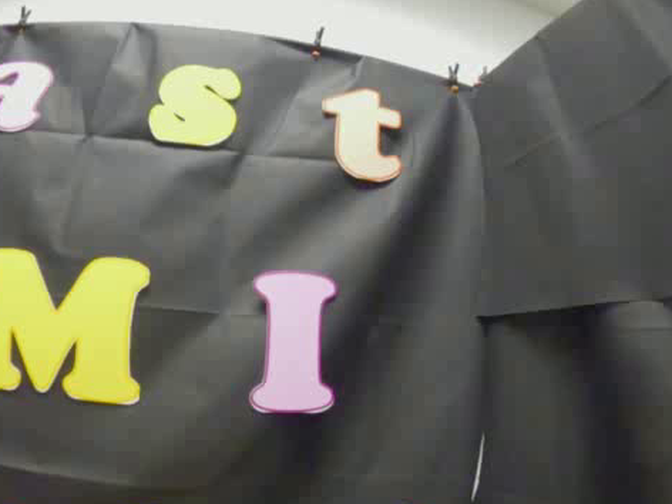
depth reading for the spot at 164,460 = 28.4 inches
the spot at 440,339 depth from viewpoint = 37.3 inches
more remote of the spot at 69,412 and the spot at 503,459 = the spot at 503,459
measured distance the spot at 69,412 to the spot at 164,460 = 8.3 inches
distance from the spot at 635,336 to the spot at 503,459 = 16.4 inches
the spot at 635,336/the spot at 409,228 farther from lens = the spot at 409,228
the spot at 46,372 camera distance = 28.0 inches
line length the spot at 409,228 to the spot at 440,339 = 11.2 inches
